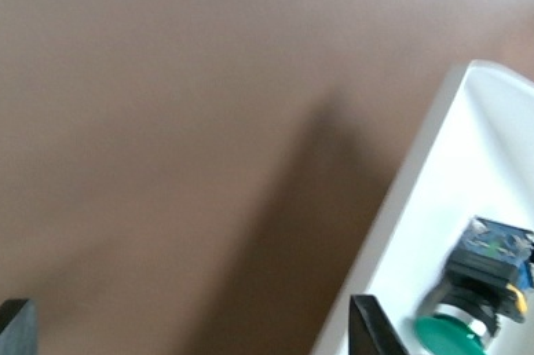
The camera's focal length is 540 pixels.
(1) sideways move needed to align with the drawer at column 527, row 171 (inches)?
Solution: 8.3 to the right
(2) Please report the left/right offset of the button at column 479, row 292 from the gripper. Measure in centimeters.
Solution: 15.3 to the right
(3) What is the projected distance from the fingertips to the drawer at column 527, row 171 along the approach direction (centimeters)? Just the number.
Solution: 19.2
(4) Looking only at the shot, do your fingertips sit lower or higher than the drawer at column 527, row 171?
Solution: lower
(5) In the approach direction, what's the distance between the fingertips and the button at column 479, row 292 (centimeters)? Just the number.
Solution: 13.4
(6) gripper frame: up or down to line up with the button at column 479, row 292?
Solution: down
